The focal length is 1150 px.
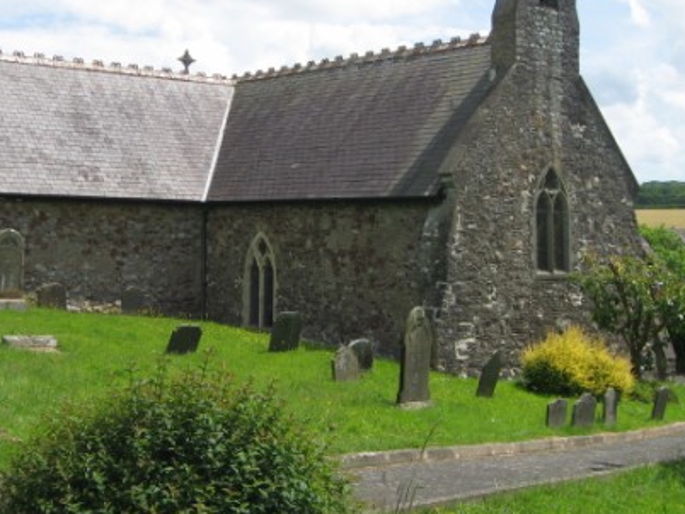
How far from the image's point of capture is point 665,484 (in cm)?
1386

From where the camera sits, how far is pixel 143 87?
32.4m

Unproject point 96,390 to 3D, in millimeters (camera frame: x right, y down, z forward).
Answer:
(-3278, 1783, 15212)

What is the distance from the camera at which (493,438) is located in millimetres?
16386

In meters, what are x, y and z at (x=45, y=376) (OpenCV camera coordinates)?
(-4.19, 1.69, 16.04)

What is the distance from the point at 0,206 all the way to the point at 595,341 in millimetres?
14215

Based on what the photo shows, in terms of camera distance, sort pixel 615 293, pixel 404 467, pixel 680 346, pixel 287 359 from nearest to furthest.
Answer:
pixel 404 467, pixel 287 359, pixel 615 293, pixel 680 346

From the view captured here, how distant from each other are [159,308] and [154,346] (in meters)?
8.17

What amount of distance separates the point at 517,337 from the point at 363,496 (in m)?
14.5

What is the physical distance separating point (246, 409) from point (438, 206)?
17196mm

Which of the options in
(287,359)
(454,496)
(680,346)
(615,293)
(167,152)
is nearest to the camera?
(454,496)

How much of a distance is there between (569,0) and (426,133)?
4.86m

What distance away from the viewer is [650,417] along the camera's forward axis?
71.6 feet

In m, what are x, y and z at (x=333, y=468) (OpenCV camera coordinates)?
(-0.07, 1.47, 8.04)

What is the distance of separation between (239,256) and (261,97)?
221 inches

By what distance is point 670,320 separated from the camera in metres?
25.3

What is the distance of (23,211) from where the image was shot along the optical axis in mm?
27079

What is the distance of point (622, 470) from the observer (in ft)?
47.5

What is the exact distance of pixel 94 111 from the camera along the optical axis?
1200 inches

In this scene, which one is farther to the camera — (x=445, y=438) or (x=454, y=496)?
(x=445, y=438)

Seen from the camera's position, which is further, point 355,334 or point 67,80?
point 67,80

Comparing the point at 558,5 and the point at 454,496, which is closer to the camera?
the point at 454,496

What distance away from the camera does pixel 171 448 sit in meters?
7.44
